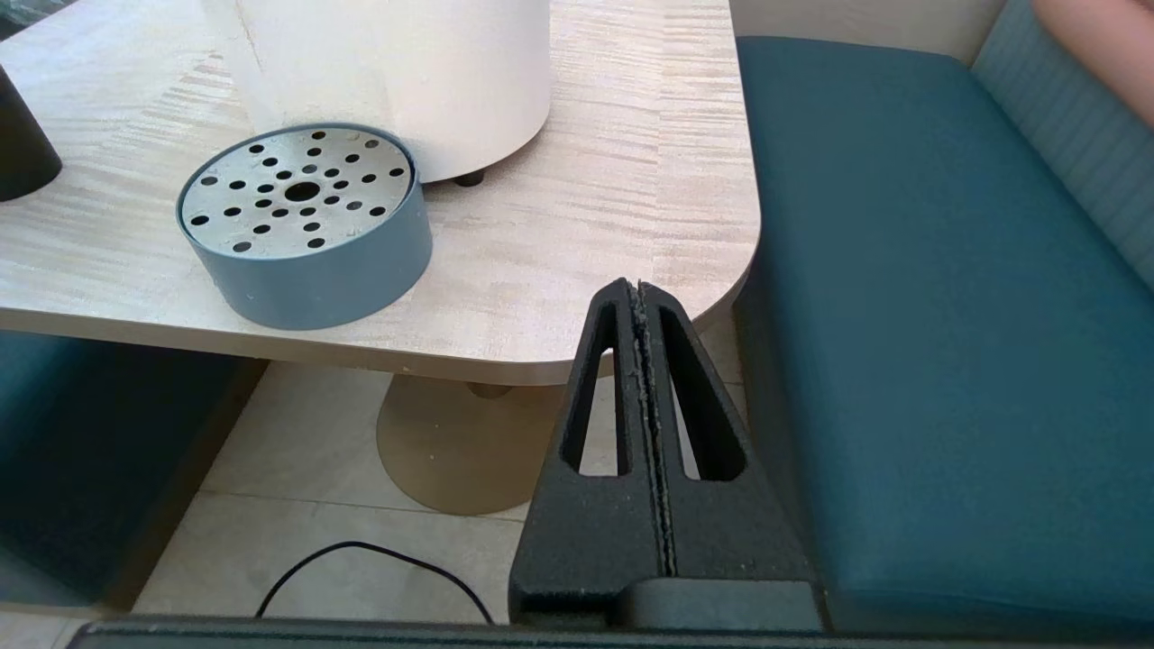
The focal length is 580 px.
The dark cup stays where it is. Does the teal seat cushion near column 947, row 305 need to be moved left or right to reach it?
Left
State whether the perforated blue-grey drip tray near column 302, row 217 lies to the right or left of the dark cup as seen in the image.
Right
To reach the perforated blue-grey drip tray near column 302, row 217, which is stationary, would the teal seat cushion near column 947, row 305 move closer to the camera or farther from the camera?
Closer
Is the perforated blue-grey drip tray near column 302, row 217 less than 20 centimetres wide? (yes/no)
Yes
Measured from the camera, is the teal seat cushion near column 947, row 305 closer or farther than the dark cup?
Farther
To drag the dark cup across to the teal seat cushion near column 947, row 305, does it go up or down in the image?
Down
